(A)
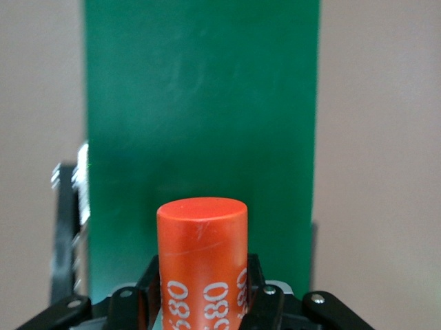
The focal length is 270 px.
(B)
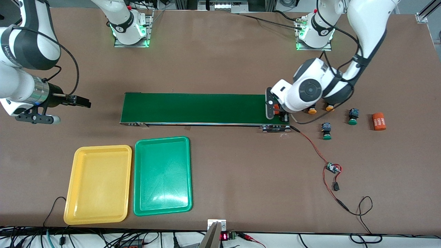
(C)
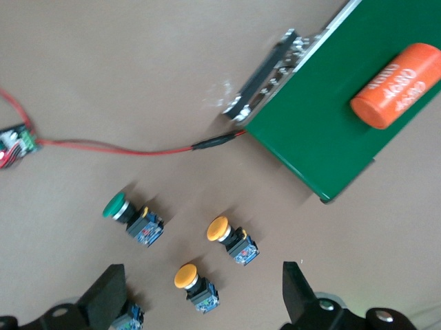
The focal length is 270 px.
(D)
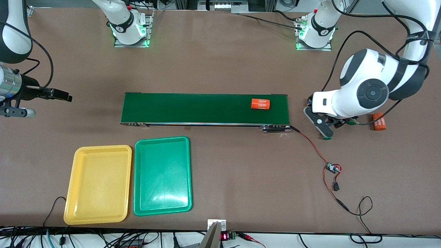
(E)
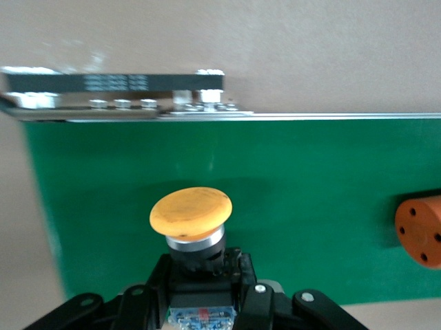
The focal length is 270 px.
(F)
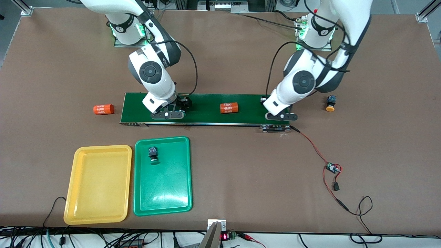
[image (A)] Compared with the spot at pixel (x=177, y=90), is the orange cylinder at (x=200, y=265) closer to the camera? yes
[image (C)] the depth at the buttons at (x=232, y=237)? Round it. 0.38m
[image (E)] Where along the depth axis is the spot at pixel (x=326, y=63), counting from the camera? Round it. 0.22m
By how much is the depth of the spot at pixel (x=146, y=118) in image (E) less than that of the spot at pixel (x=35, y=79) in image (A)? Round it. 0.06m
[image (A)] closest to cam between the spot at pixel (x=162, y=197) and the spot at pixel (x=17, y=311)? the spot at pixel (x=162, y=197)
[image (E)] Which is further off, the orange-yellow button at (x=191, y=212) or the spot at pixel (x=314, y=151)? the spot at pixel (x=314, y=151)
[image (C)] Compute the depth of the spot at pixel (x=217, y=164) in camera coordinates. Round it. 0.37m
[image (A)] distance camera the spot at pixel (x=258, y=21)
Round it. 0.17m
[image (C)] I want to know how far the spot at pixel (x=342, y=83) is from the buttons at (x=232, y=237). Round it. 0.24m
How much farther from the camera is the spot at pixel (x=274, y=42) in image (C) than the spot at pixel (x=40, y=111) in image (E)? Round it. 0.18m
